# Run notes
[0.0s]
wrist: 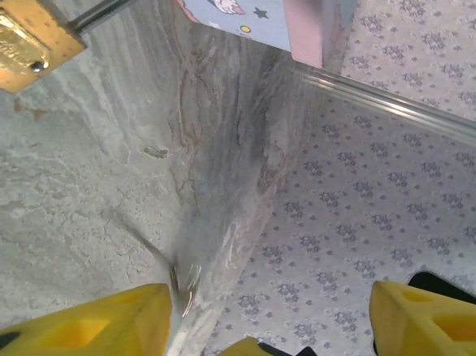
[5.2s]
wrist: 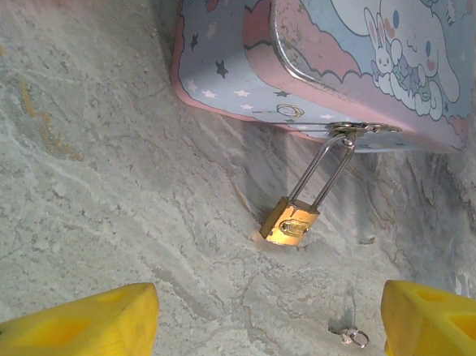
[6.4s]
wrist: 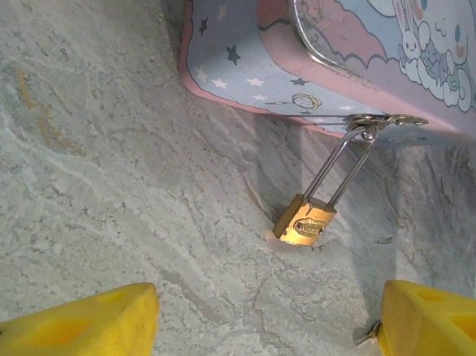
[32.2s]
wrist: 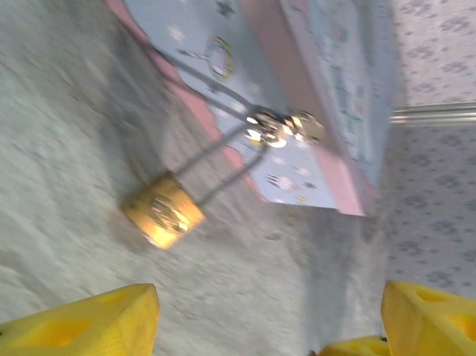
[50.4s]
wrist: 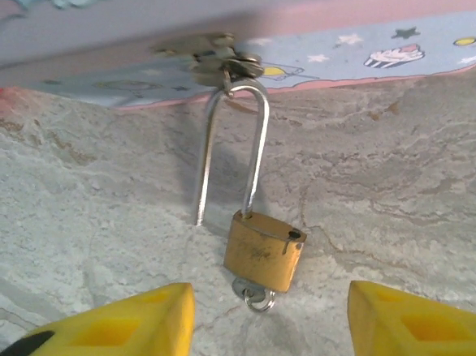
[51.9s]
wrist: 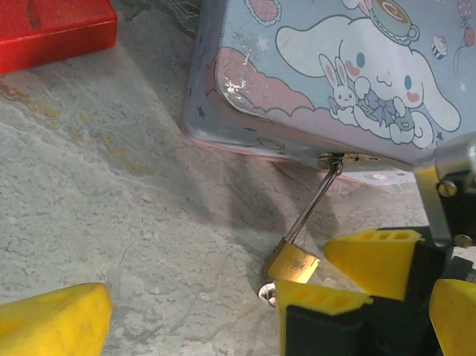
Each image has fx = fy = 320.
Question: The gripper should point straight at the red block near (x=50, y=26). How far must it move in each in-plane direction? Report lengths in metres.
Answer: left: 0.096m; up: 0.073m

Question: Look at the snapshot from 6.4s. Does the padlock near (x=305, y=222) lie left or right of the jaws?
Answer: right

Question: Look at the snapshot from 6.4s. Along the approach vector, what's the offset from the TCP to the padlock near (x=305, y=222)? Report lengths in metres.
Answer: 0.074m

